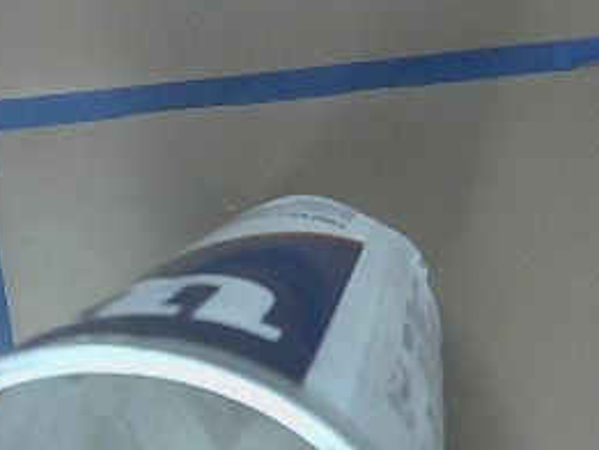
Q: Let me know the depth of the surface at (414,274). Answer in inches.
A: 11.3 inches
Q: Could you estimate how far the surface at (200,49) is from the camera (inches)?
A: 13.8 inches
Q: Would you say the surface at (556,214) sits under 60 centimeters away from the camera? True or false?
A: True
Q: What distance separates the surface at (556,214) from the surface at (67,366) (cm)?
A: 25.0 centimeters
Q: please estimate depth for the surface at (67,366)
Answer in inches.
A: 5.2 inches
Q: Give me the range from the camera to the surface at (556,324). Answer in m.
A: 0.356 meters
